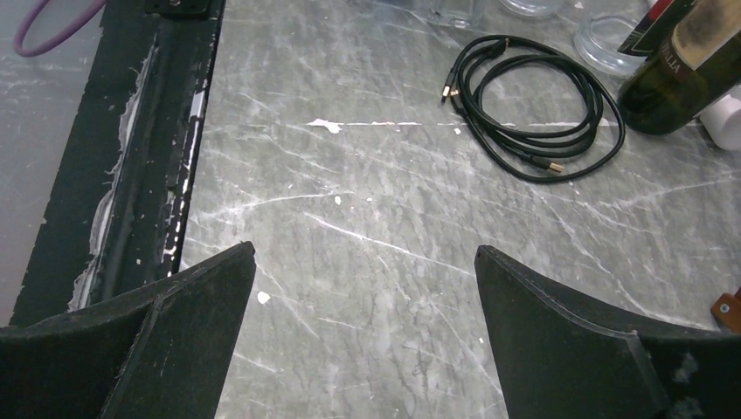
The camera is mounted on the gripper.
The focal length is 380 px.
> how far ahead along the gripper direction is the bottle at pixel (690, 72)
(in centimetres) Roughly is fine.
The bottle at pixel (690, 72) is 22 cm ahead.
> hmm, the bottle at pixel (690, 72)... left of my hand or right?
Right for the bottle at pixel (690, 72).
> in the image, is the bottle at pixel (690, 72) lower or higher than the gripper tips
In the image, the bottle at pixel (690, 72) appears higher than the gripper tips.
